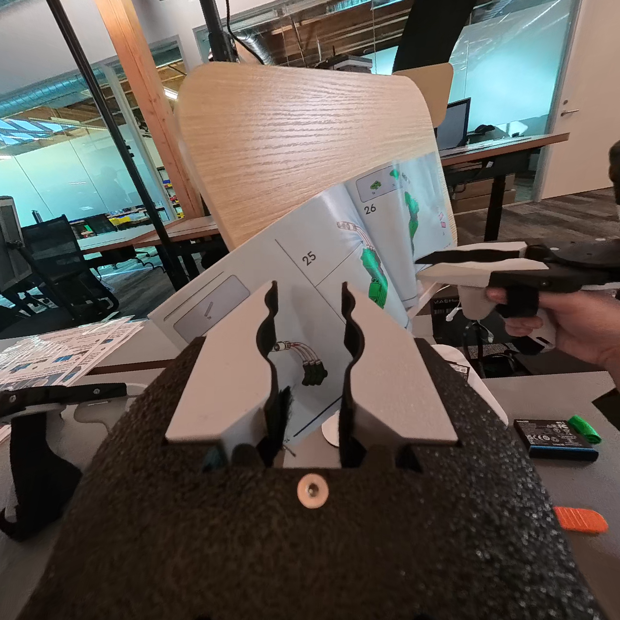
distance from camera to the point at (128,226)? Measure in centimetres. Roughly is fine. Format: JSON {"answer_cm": 402}
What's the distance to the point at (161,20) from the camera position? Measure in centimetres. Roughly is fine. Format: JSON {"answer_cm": 271}
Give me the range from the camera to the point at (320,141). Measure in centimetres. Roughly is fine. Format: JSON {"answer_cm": 21}
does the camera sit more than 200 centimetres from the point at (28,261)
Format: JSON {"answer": false}
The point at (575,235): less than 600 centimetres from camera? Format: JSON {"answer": true}
